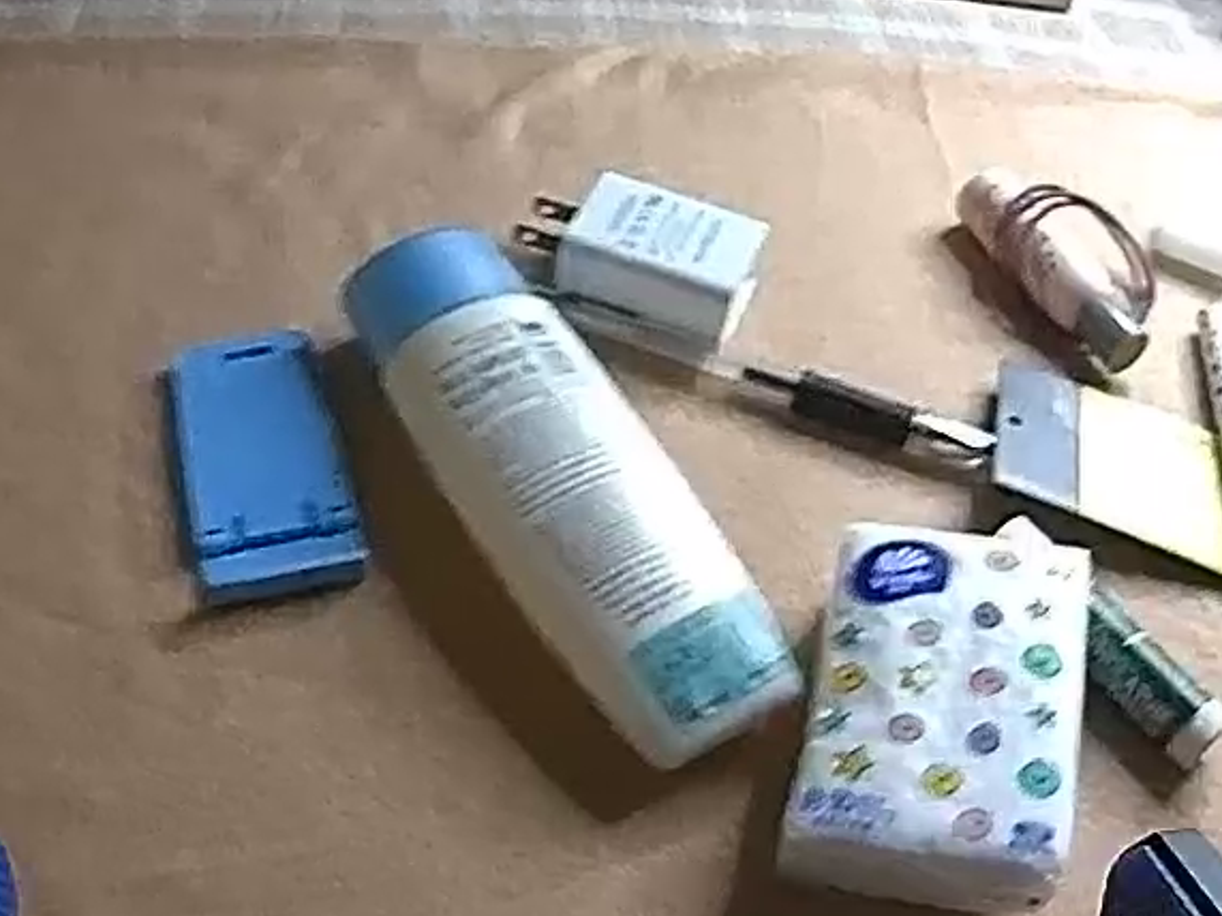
Q1. Relative to the patterned tissue pack located at (942, 720), is steering to the right a move away from or toward it?
A1. toward

Q2. Leave the leftmost of the two items and take the other. Which one gets taken, the patterned tissue pack located at (942, 720) or the white charger located at (658, 255)?
A2. the patterned tissue pack

Q3. After releasing the white charger located at (658, 255), which way in the camera image should the wrist move to get to the green tube located at (1156, 673), right or left?
A3. right

